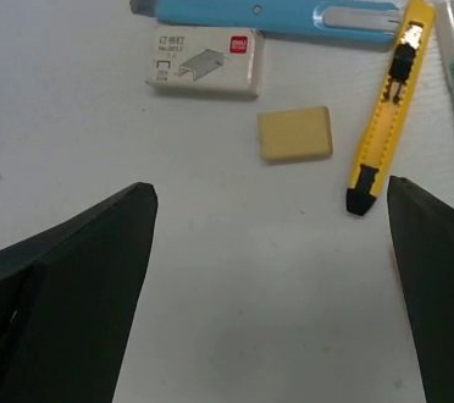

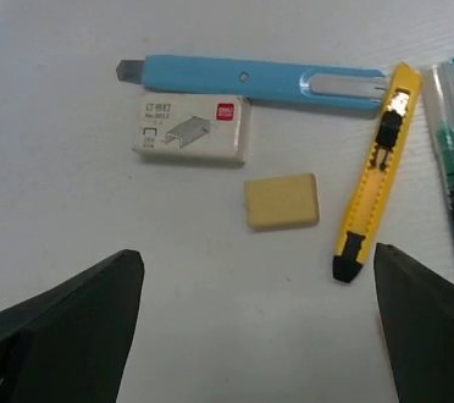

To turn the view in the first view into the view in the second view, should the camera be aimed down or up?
up
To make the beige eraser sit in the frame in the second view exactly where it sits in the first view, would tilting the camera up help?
no
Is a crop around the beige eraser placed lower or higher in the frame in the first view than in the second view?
higher
